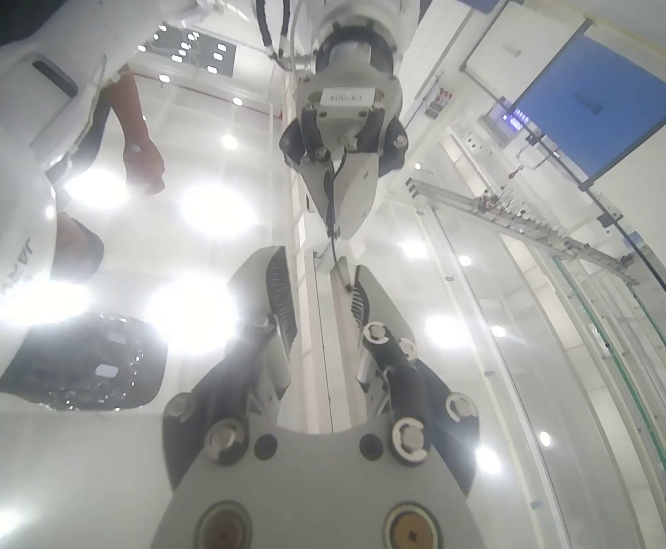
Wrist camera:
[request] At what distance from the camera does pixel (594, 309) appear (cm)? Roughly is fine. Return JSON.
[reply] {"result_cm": 404}
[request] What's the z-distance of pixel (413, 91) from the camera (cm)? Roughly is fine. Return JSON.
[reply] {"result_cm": 378}
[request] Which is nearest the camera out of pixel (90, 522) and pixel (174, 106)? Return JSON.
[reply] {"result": "pixel (90, 522)"}
